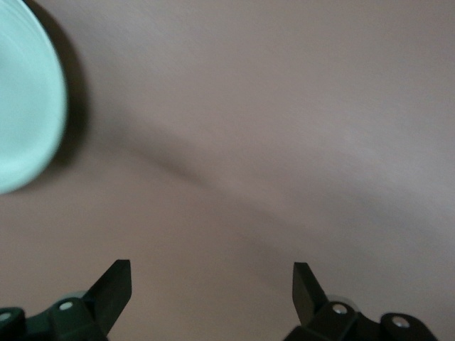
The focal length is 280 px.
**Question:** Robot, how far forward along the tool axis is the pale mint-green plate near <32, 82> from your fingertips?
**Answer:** 9.4 cm.

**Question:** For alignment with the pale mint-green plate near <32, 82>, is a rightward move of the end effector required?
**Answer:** No.

